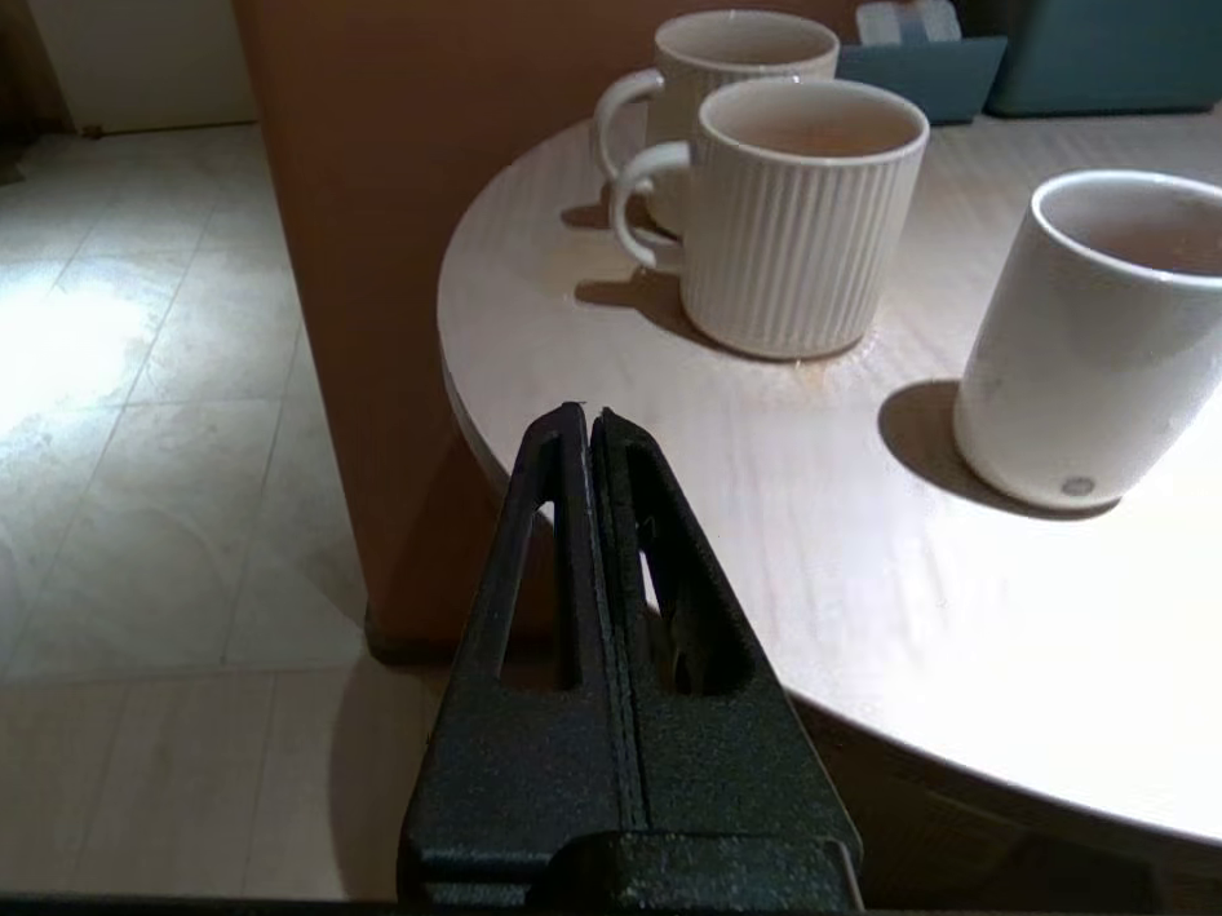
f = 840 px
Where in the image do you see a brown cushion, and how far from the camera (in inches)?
no brown cushion in this image
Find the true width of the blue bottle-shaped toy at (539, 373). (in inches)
blue bottle-shaped toy not found
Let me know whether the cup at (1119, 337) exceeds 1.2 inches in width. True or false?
true
